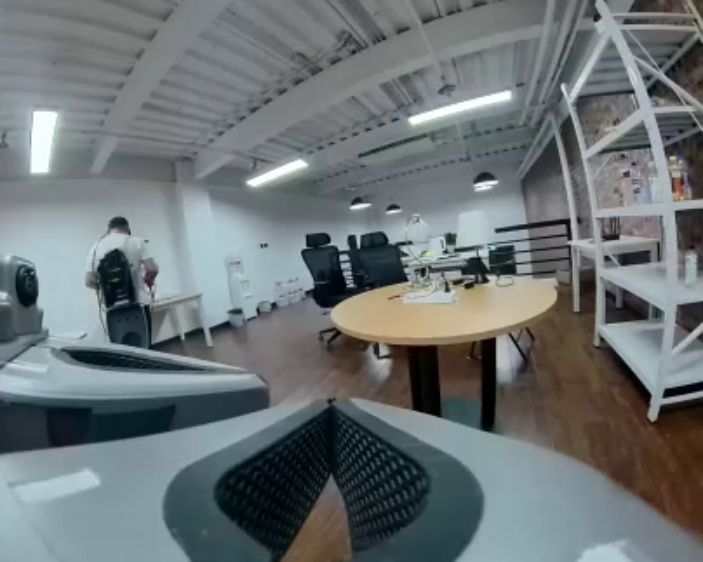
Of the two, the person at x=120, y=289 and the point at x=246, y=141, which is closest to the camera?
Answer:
The person at x=120, y=289
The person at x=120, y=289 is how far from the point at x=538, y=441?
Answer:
9.0 feet
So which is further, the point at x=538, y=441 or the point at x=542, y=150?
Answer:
The point at x=542, y=150
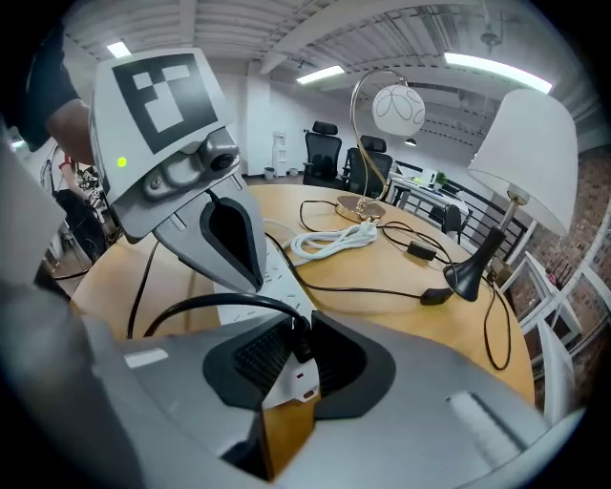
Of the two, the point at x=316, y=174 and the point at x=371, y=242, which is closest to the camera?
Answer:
The point at x=371, y=242
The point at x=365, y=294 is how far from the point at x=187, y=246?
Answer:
0.7 feet
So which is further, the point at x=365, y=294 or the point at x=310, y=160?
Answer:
The point at x=310, y=160
